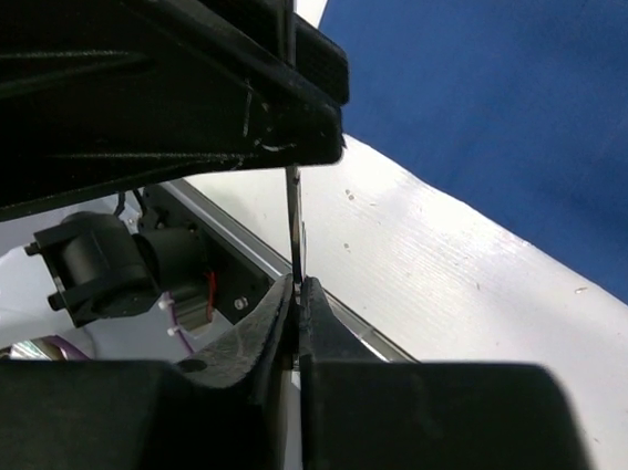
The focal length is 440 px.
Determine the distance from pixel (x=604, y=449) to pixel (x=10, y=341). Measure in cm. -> 40.3 cm
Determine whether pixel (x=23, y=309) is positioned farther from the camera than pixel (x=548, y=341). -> yep
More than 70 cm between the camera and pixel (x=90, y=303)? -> nope
